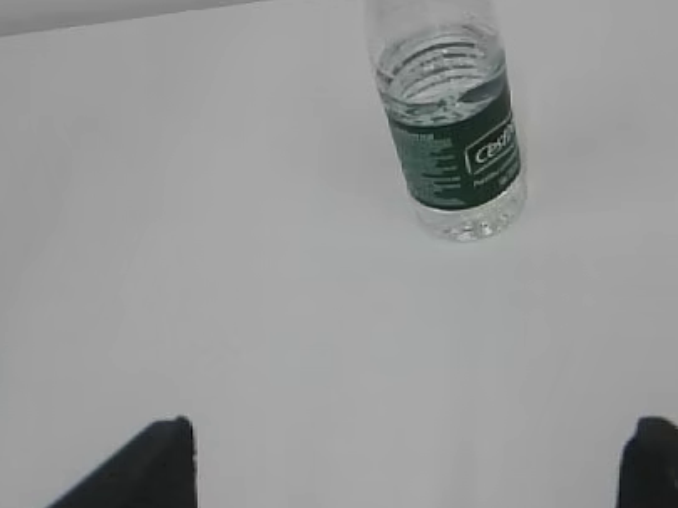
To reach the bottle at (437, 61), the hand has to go right.
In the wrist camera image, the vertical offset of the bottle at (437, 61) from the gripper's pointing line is 1.2 centimetres up.
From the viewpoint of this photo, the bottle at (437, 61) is 34.5 centimetres away.
